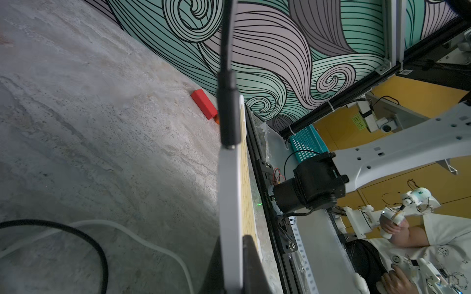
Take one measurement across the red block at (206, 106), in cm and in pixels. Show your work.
Physical span ≈ 6.0 cm
Edges: (195, 90), (213, 116)
Apparent span = √((213 - 195)² + (116 - 90)²) = 32 px
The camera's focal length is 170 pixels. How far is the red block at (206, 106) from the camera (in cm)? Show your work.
Depth = focal length × physical span / apparent span = 170 × 6.0 / 32 = 31.9 cm
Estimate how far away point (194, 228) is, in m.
0.203
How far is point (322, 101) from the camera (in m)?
0.608
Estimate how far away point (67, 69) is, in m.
0.181
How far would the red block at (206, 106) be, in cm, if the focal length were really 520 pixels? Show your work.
Depth = focal length × physical span / apparent span = 520 × 6.0 / 32 = 97.5 cm
